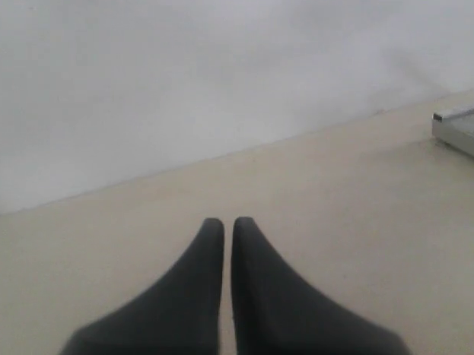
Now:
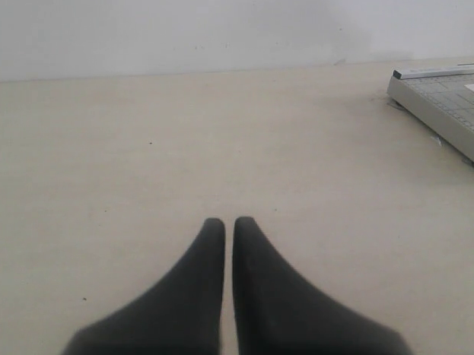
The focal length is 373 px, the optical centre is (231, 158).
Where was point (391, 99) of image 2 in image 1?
[438, 139]
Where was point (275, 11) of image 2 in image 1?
[306, 82]
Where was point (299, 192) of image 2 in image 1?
[361, 256]
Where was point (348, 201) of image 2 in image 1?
[412, 257]
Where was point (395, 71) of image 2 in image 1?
[434, 115]
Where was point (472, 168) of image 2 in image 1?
out of view
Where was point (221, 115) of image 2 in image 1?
[273, 188]
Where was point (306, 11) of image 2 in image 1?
[335, 74]
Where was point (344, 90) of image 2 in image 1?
[388, 139]
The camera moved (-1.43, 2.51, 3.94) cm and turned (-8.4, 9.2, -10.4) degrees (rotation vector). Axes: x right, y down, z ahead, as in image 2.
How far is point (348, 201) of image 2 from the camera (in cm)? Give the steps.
Same point in image 1: (412, 257)
Lens distortion: small
Without the rotation = (412, 257) rotated by (8.4, -9.2, 10.4) degrees = (325, 219)
Parallax in x = 325 − 348 = -23 px
Pixels from centre = 325 − 231 = 94 px
Depth = (focal length × move right − pixels from centre × move ahead) / parallax = (373 × (-1.43) − 94 × 3.94) / (-23) = (-533.39 − 370.36) / (-23) = -903.75 / (-23) = 39.3 cm
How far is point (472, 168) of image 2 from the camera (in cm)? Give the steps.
Same point in image 1: out of view, so can't triangulate
Estimated depth ≈ 43.6 cm
